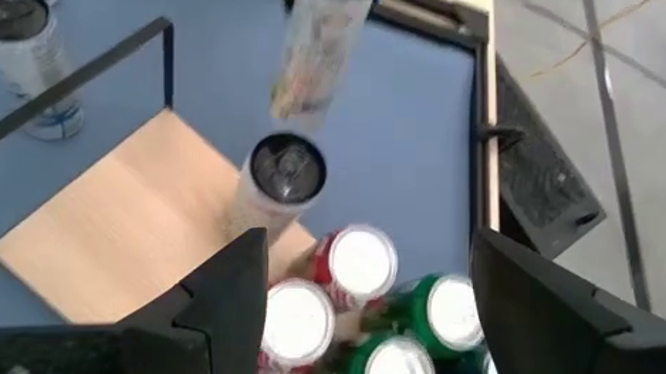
From the jaws, how far left or right is the light-wood shelf board seen at <112, 219>? Measure in mm.
Approximately 207 mm left.
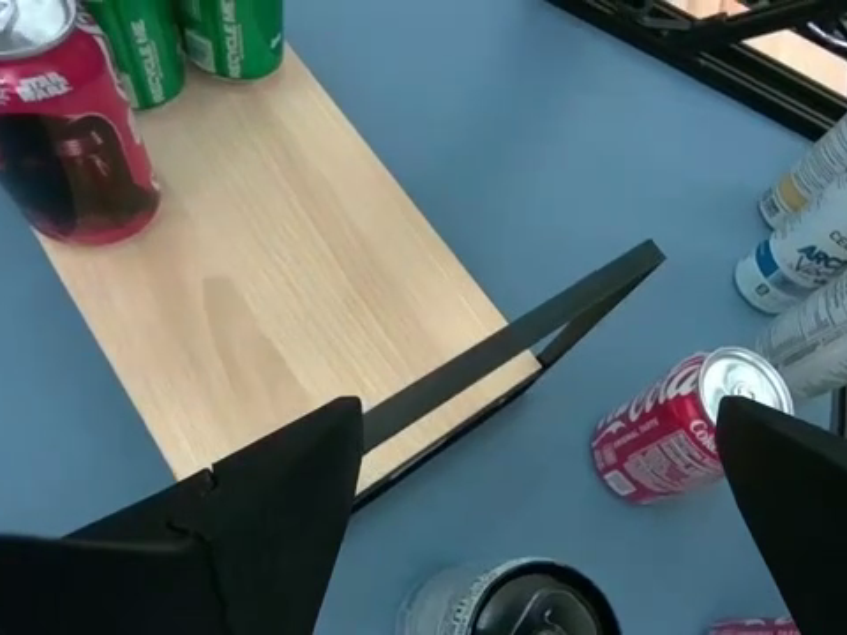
From the jaws, how far left or right is the red can seen at <71, 131>? Measure in mm.
Approximately 198 mm left.
